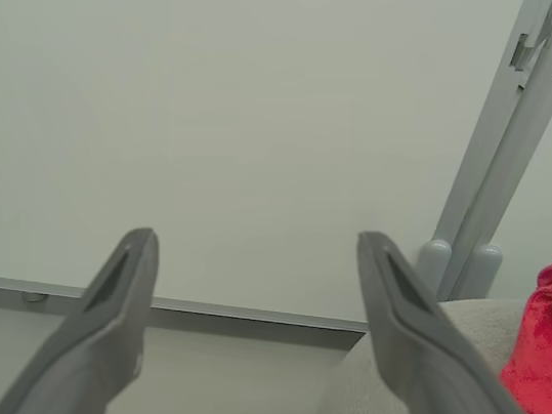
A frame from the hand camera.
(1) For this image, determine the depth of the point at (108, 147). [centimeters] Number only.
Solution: 59.4
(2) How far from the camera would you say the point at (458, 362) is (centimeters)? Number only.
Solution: 7.6
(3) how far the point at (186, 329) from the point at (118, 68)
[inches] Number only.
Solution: 16.5
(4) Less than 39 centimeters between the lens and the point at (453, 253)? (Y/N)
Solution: N
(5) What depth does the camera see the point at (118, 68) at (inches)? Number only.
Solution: 21.5
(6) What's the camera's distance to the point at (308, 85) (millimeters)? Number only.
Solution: 568
